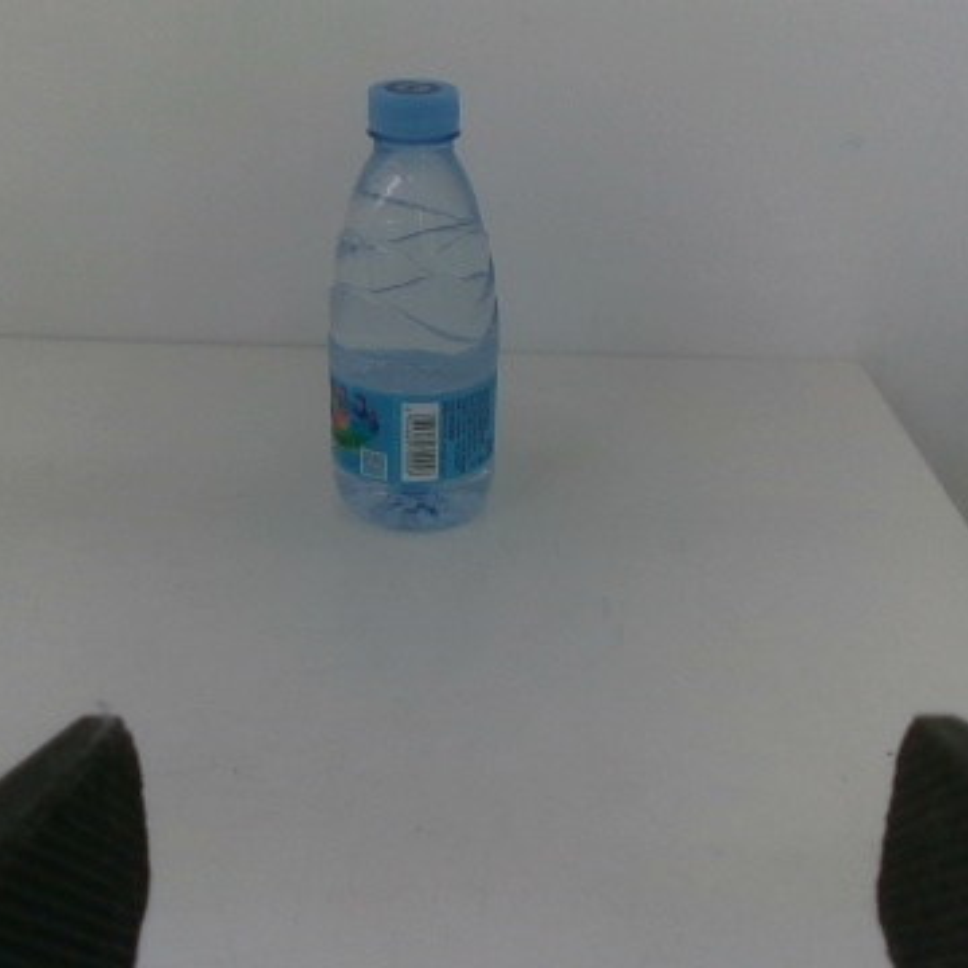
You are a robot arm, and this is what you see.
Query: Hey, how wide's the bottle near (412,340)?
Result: 6.1 cm
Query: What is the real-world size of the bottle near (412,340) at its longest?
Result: 16.5 cm
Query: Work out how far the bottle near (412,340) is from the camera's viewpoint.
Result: 44.3 cm
